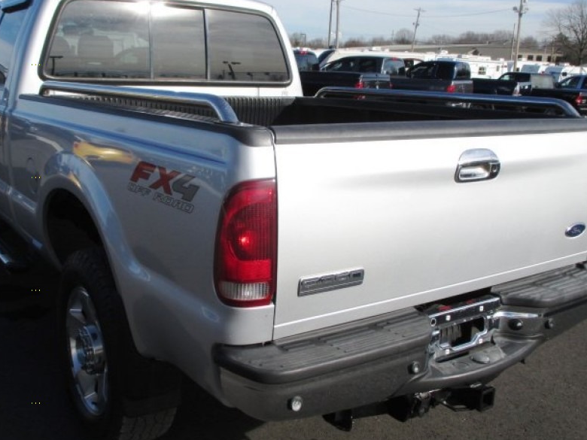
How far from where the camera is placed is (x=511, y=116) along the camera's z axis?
3325mm

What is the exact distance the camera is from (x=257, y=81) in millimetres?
4797

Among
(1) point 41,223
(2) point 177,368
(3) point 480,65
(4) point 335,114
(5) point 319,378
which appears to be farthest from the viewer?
(3) point 480,65

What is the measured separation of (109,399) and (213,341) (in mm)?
814

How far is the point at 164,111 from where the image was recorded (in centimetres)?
278

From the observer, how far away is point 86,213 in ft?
10.0

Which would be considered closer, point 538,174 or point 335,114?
point 538,174

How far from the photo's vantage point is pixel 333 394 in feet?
6.87

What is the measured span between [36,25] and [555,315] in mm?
3187

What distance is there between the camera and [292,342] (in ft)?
6.95

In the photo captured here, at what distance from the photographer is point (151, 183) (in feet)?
7.36

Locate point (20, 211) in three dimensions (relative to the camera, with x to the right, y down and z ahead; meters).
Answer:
(-1.63, -0.05, 3.70)

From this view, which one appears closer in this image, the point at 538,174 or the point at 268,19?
the point at 538,174

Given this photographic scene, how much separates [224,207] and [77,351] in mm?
1489

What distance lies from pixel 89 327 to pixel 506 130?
6.36 feet

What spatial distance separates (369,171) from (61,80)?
2.44 meters

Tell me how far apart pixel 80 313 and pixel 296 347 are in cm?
128

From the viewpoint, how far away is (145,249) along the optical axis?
2301 mm

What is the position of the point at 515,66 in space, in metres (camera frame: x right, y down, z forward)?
(16.87, -11.68, 48.43)

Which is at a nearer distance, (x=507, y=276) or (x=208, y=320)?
(x=208, y=320)

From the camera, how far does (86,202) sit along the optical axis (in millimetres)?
2670

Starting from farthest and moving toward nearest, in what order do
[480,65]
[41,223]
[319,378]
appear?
[480,65], [41,223], [319,378]

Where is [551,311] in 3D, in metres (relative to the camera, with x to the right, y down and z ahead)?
(1.09, 0.38, 2.74)
